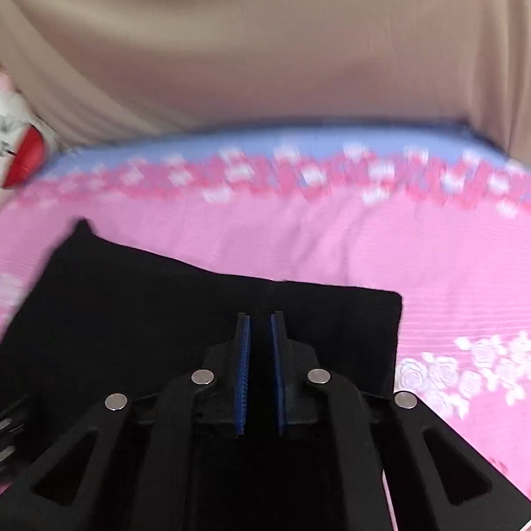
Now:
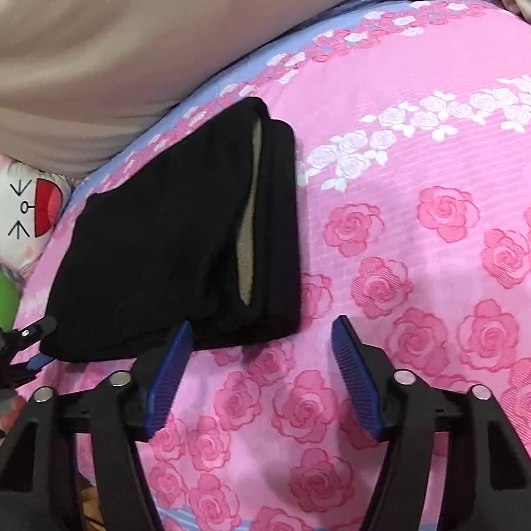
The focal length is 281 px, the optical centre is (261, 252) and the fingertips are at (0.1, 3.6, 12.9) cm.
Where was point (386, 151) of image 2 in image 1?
[469, 401]
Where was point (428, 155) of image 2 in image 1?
[498, 421]
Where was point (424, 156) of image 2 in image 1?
[494, 420]
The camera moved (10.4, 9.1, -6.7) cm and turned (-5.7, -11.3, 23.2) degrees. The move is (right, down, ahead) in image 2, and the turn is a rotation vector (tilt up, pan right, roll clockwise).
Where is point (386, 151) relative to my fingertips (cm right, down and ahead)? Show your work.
In image 1: (469, 401)
Lens distortion: too large to triangulate
Depth by eye ~ 16.9 cm
Right of the camera ~ 8.5 cm
Down from the camera ~ -6.9 cm
Offset = (right, down, depth) - fingertips = (8.5, -6.9, 16.9) - (0.1, 3.6, 12.9) = (8.4, -10.5, 4.0) cm
Between the fingers? no
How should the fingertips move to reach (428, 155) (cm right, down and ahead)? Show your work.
In image 1: (498, 421)
Lens distortion: too large to triangulate
Depth by eye ~ 14.9 cm
Right of the camera ~ 10.7 cm
Down from the camera ~ -6.2 cm
Offset = (right, down, depth) - fingertips = (10.7, -6.2, 14.9) - (0.1, 3.6, 12.9) = (10.6, -9.8, 2.0) cm
Between the fingers? no
